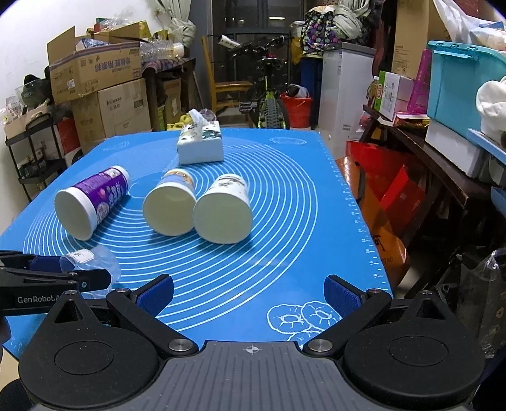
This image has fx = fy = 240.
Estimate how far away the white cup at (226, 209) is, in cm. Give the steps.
Real span ≈ 6.5 cm
Edges: (193, 215), (250, 205)
Apparent span = √((250 − 193)² + (215 − 205)²) = 58 px
Distance from the camera = focal length × real span ÷ apparent span = 240 × 6.5 ÷ 58 = 26.9 cm
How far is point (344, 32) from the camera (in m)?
1.277
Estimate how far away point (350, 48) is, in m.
1.030
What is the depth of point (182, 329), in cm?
19.2
